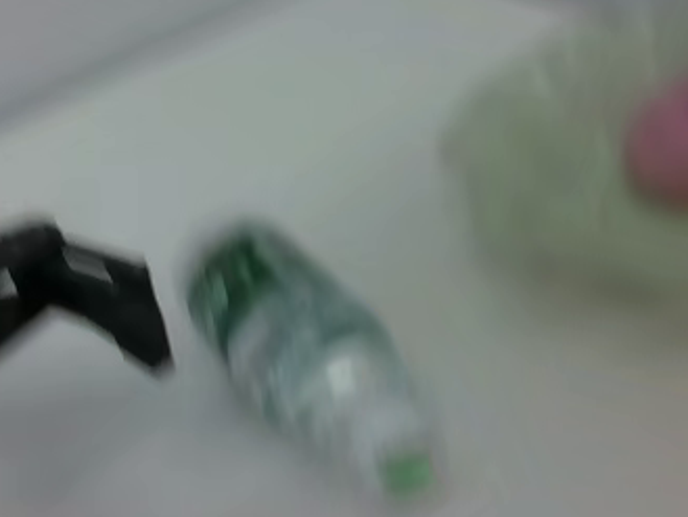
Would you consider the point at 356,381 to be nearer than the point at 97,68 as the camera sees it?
Yes

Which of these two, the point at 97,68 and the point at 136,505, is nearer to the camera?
the point at 136,505

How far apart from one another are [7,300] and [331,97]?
1.159 feet

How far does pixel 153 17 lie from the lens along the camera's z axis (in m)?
0.92

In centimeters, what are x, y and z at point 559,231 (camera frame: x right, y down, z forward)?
(9.2, -1.2, 54.5)

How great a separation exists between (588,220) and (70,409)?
24.4 cm

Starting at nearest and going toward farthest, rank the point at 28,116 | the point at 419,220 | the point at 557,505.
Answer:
1. the point at 557,505
2. the point at 419,220
3. the point at 28,116

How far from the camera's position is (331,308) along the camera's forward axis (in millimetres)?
481

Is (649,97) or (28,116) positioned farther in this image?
(28,116)

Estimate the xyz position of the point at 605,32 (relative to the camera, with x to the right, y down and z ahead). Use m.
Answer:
(0.127, -0.110, 0.618)

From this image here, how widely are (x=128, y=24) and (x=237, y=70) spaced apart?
12.9cm

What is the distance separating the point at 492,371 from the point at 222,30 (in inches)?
18.59

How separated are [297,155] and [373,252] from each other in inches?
4.91

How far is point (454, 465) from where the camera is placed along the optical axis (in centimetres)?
46.7

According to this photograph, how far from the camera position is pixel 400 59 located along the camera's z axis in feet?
2.53

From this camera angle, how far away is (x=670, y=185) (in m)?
0.55

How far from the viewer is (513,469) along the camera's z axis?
45.7 cm

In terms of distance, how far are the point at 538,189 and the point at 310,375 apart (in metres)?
0.16

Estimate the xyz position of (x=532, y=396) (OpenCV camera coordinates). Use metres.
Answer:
(0.071, 0.052, 0.486)

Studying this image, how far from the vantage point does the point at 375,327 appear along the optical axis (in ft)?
1.58

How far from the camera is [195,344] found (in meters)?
0.58

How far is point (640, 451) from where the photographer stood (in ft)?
1.46

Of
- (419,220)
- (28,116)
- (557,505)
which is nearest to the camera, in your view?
(557,505)
